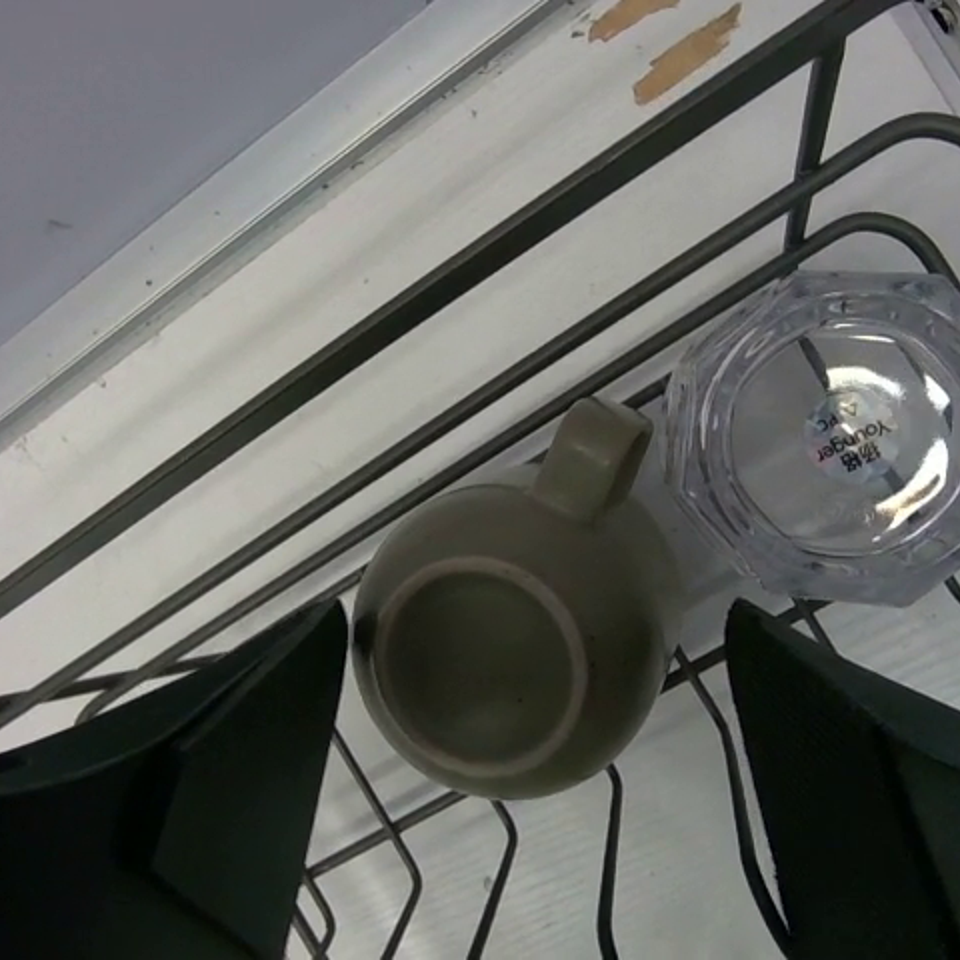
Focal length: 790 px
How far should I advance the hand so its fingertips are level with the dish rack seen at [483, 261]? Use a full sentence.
In the pointing direction, the distance still to close between the jaws and the dish rack seen at [483, 261] is 0.4 inches.
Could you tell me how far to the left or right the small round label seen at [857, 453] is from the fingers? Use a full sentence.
The lateral shift required before the jaws line up with the small round label seen at [857, 453] is 1.8 inches to the right.
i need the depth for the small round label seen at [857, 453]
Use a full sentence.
The distance between the lens and the small round label seen at [857, 453] is 4.3 inches.
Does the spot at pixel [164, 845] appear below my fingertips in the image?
Yes.
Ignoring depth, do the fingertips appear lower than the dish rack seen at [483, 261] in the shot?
Yes.
